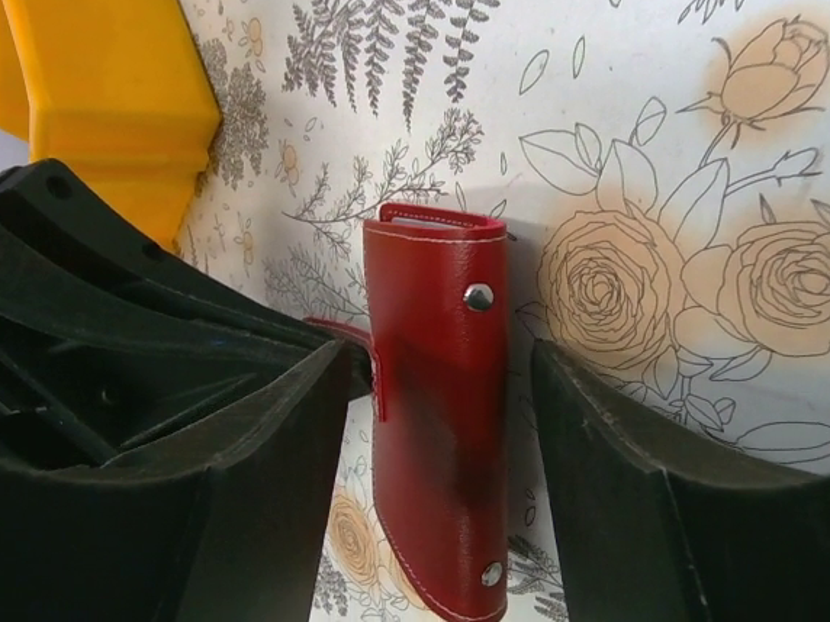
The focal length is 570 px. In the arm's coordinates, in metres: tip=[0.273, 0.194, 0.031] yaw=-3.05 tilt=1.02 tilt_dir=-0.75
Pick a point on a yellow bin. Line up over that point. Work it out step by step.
Yellow bin: pixel (95, 77)
Going straight down, the gripper lands at: (440, 355)
Error right in the picture ≈ -0.181 m
Error up in the picture ≈ 0.088 m
Picture right, in the arm's axes = (cos(yaw), sin(yaw)) = (cos(-3.05), sin(-3.05)) = (-0.996, -0.091)
Picture up, in the arm's axes = (-sin(yaw), cos(yaw)) = (0.091, -0.996)
Move = error right · picture right + error up · picture up = -0.181 · (-0.996, -0.091) + 0.088 · (0.091, -0.996) = (0.188, -0.071) m
Goal = tip + move = (0.273, 0.194) + (0.188, -0.071) = (0.461, 0.123) m
Length of the move = √(0.188² + (-0.071)²) = 0.201 m
Lined up before the move (within 0.02 m)? 0.201 ≥ 0.02, so no
